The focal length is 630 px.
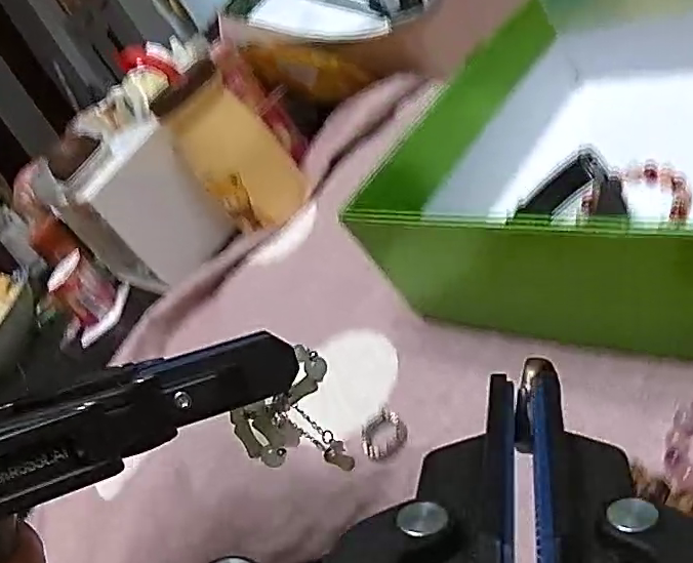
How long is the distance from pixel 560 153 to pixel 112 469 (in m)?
0.289

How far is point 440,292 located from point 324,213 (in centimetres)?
20.6

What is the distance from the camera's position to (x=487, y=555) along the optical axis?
8.1 cm

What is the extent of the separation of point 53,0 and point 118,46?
2.603ft

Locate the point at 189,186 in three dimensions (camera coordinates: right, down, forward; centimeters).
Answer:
(-13.7, -7.7, 52.5)

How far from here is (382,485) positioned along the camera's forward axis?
259 mm

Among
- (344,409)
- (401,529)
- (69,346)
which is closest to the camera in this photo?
(401,529)

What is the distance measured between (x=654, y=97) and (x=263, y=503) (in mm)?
309

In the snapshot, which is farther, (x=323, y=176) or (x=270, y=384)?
(x=323, y=176)

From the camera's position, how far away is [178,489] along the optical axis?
34.5 cm

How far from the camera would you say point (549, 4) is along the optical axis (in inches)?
13.63

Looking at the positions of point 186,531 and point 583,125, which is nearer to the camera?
point 186,531

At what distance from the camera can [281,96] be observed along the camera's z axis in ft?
1.846

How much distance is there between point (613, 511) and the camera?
0.256ft

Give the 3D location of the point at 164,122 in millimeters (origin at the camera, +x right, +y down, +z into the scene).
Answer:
(-145, -116, 463)

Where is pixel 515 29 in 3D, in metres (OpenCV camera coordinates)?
(0.094, -0.148, 0.339)

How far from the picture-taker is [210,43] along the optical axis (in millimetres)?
683

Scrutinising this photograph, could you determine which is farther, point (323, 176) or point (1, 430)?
point (323, 176)

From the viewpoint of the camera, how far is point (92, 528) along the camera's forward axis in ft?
1.229

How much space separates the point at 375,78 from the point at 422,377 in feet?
1.164

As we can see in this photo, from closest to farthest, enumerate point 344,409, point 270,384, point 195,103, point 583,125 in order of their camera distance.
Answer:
point 270,384 → point 344,409 → point 583,125 → point 195,103

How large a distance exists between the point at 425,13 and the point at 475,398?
0.350 metres

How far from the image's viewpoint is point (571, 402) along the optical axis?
8.96 inches
